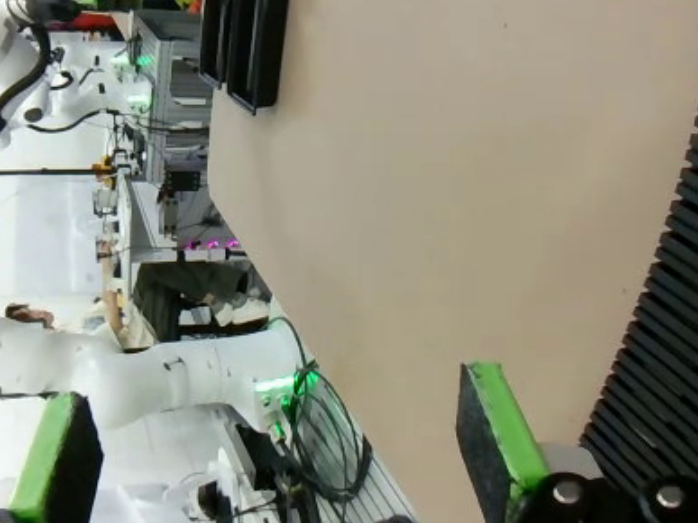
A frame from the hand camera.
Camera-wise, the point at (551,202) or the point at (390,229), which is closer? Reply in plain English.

Should be the point at (551,202).

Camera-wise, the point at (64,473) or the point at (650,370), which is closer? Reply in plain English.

Should be the point at (64,473).

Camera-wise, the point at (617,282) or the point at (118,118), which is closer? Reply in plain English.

Should be the point at (617,282).

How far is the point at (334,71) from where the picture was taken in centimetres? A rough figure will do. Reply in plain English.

Roughly 63 centimetres from the viewpoint.

